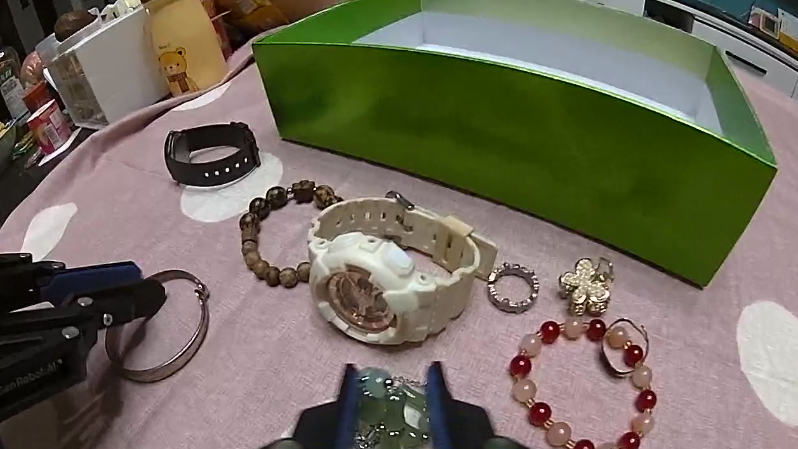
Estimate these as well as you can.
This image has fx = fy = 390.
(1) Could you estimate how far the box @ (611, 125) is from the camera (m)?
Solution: 0.124 m.
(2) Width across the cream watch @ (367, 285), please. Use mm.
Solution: 63 mm.
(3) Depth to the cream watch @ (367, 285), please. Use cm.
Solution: 13.0 cm.
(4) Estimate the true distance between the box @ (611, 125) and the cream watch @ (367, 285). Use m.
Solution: 0.109 m.
